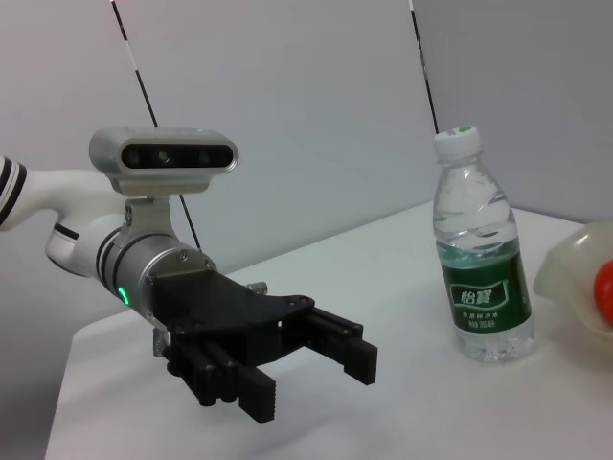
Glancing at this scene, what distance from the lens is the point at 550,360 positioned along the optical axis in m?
0.435

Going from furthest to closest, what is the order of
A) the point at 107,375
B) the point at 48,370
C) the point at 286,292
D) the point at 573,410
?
the point at 48,370, the point at 286,292, the point at 107,375, the point at 573,410

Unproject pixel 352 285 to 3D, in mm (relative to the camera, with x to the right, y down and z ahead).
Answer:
(47, 63, 680)

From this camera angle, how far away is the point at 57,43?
0.736 metres

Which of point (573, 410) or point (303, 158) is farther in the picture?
point (303, 158)

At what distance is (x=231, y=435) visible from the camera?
0.453 meters

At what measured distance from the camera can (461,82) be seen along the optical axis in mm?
806

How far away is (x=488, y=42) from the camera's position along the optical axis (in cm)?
72.3

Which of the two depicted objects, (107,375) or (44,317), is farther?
(44,317)

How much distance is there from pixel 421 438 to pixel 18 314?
61.9cm

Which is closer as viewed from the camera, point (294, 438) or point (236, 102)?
point (294, 438)

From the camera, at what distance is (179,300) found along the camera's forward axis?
34.0cm

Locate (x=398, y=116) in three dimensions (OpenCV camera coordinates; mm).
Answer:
(131, -175, 884)

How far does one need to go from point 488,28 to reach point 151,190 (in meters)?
0.512

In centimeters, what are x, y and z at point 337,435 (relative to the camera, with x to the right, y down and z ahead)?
(1.8, 14.6, 41.7)

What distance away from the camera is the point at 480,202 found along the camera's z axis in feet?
1.366

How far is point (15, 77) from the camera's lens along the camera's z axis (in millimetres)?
731

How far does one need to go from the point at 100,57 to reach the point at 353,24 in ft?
1.144

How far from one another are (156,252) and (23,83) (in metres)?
0.478

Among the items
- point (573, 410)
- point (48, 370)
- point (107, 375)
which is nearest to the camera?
point (573, 410)

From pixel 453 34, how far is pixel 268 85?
0.260m

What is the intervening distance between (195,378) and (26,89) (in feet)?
1.978

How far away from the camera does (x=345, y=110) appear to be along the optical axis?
85.8cm
